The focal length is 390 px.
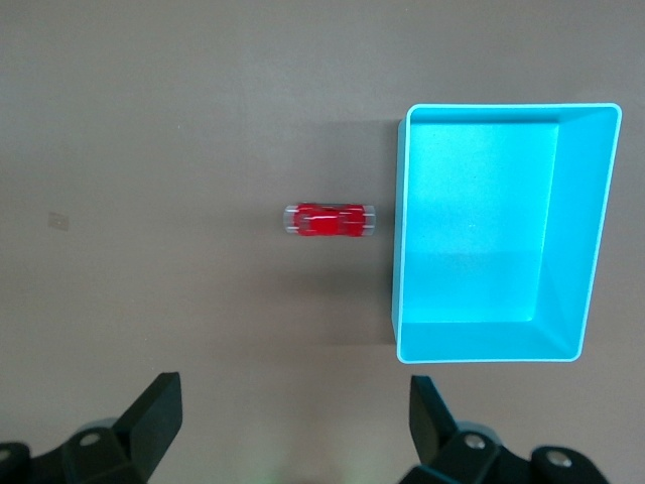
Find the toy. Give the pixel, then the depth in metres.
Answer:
[329, 219], 0.530 metres

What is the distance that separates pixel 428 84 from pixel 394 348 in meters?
0.389

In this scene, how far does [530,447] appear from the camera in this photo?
65.6cm

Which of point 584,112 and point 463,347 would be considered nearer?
point 584,112

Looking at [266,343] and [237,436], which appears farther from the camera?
[237,436]

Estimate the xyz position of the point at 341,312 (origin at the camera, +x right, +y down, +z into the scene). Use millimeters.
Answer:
(25, 104, 596)

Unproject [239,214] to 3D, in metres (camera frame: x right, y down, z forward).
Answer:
(-0.123, -0.042, 0.559)

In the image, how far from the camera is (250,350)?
0.612 metres

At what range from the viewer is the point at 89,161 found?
1.774 ft

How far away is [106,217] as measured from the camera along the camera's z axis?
560mm

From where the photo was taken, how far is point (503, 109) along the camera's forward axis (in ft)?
1.447

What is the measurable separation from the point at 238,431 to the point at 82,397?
26.1 centimetres

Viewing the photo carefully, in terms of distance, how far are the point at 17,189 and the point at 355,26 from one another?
520mm

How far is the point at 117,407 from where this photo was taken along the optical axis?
638 millimetres

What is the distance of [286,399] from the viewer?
2.079ft

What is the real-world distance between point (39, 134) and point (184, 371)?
40.3cm

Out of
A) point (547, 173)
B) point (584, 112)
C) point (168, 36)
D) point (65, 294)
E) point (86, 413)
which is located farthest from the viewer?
point (86, 413)

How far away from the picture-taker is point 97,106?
52.3 cm
